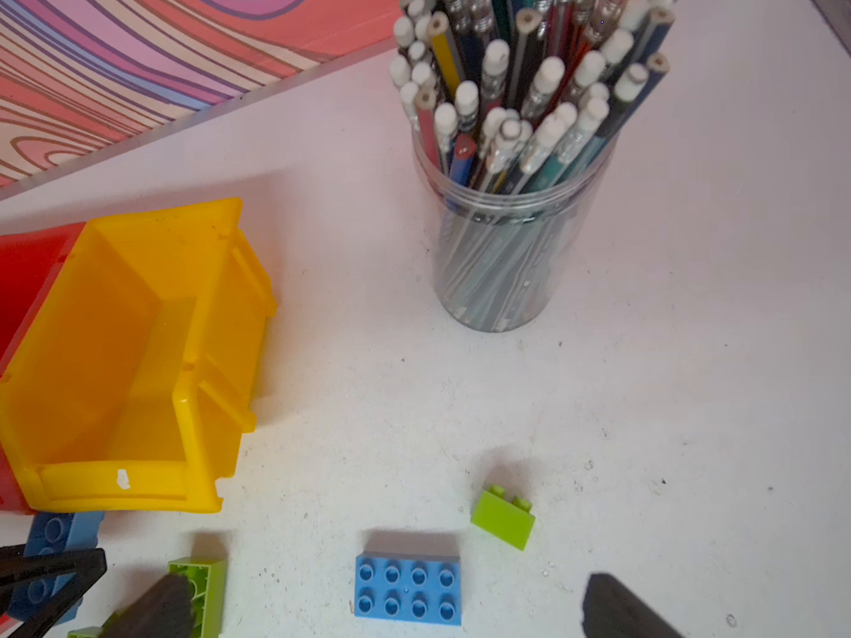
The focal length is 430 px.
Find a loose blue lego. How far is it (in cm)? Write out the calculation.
Position in the image: (406, 588)
Endpoints: (354, 586), (461, 591)
Apparent size = √((461 - 354)² + (591 - 586)²) = 107 px
True size ≈ 6.4 cm
Distance = focal length · true size / apparent size = 430 · 6.4 / 107 = 25.7 cm
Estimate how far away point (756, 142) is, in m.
0.296
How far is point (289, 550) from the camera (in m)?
0.292
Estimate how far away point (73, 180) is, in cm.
42.6
